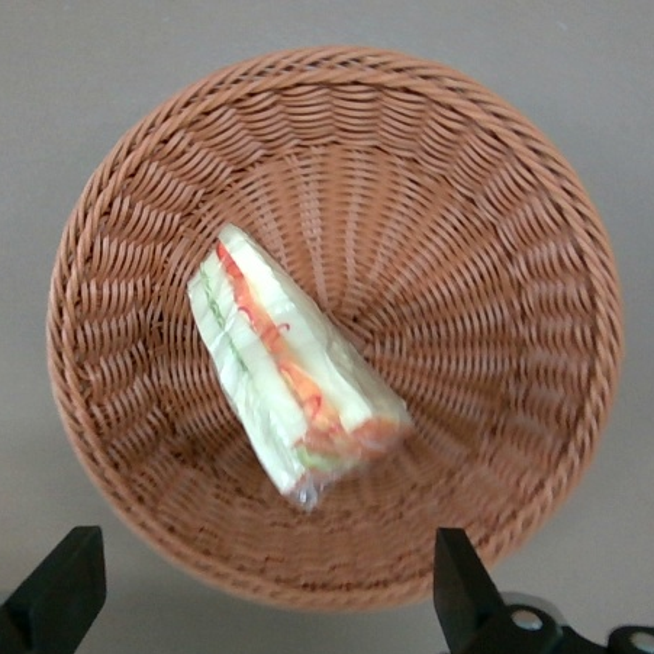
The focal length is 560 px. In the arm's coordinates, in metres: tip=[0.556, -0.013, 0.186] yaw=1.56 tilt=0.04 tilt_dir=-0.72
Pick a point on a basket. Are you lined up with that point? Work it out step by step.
Basket: pixel (139, 187)
Spot straight below the gripper: (287, 463)
Offset right in the image ≈ -0.077 m
Offset up in the image ≈ 0.111 m
Image right, in the arm's axes = (cos(yaw), sin(yaw)) = (cos(1.56), sin(1.56)) = (0.011, 1.000)
Image up, in the arm's axes = (-sin(yaw), cos(yaw)) = (-1.000, 0.011)
Move = offset right · image right + offset up · image up = -0.077 · (0.011, 1.000) + 0.111 · (-1.000, 0.011) = (-0.112, -0.076) m
New position = tip + move = (0.556, -0.013) + (-0.112, -0.076) = (0.444, -0.089) m
Distance to move = √((-0.112)² + (-0.076)²) = 0.135 m
Lined up (within 0.02 m)? 0.135 ≥ 0.02, so no
